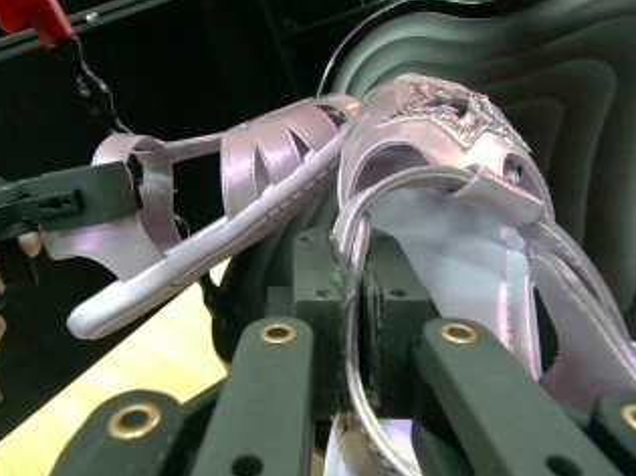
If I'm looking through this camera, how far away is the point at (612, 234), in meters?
0.18 meters
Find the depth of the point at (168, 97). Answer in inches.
47 inches
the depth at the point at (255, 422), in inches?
2 inches
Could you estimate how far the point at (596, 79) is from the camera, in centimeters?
21 centimeters
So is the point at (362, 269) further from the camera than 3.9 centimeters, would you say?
yep
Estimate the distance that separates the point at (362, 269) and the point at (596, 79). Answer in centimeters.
19 centimeters
